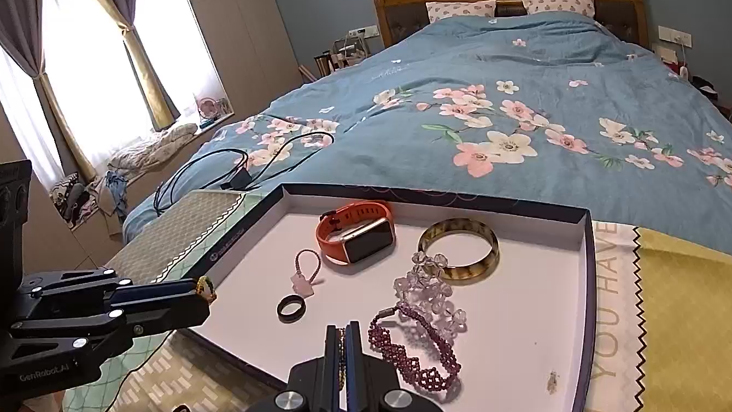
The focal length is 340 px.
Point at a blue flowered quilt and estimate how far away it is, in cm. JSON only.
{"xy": [542, 106], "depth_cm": 61.4}
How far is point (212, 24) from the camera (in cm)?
195.9
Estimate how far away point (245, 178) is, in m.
0.76
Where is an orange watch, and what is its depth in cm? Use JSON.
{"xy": [353, 245], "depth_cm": 26.0}
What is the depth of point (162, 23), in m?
1.88
